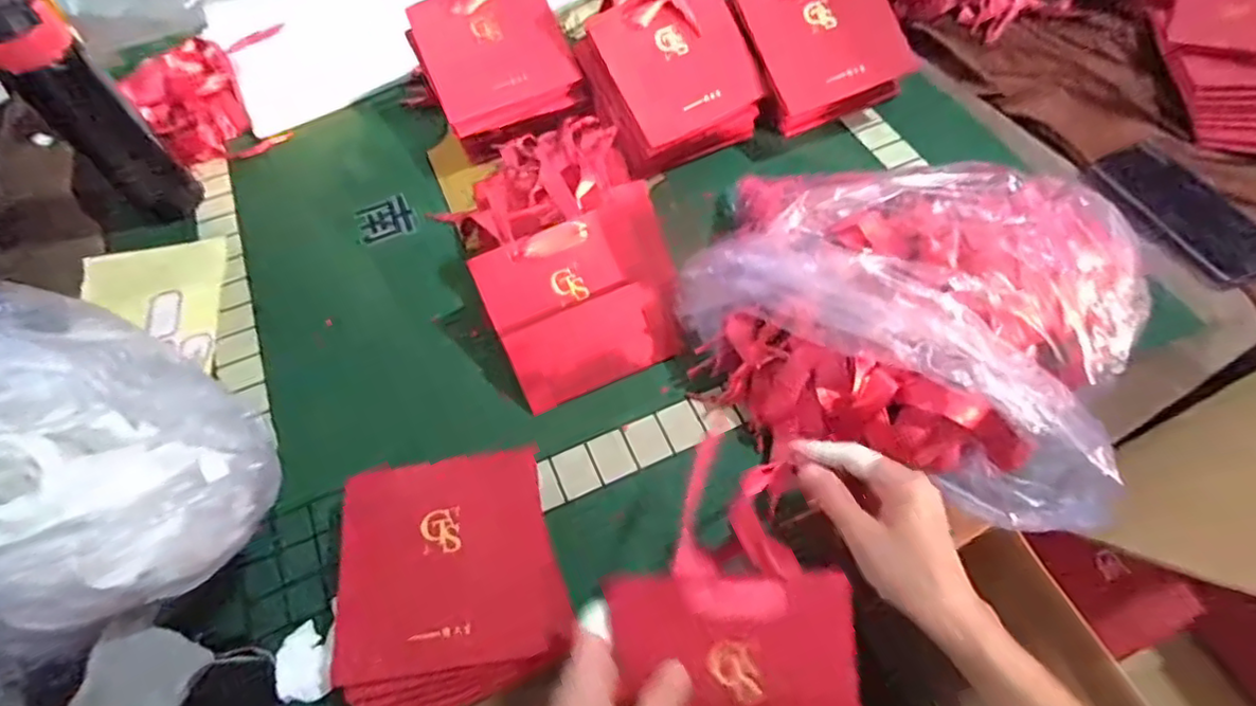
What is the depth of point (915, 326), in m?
0.426
